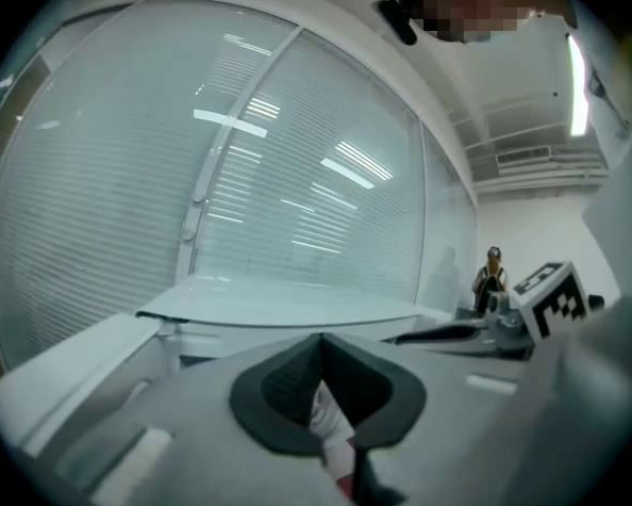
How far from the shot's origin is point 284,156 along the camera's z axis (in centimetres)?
51.4

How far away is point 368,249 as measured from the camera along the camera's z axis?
720mm

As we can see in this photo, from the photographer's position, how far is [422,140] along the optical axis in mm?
1085

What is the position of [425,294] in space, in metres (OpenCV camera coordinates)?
(0.820, 0.309, 1.060)

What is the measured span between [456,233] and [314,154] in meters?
1.87

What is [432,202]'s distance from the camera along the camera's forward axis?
112.0cm

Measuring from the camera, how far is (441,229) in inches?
47.76

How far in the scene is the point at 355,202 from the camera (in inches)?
26.83

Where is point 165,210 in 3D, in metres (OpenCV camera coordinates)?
(-0.396, -0.115, 0.321)

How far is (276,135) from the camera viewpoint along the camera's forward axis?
0.49 meters

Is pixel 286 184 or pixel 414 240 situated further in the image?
pixel 414 240

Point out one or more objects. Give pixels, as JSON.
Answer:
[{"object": "person", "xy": [489, 276]}]

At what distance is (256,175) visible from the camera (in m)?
0.47

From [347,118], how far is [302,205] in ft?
1.86

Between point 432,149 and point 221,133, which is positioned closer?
point 221,133

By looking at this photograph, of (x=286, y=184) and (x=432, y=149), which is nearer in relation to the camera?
(x=286, y=184)

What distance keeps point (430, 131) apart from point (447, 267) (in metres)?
1.38

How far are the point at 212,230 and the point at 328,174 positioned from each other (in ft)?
1.55
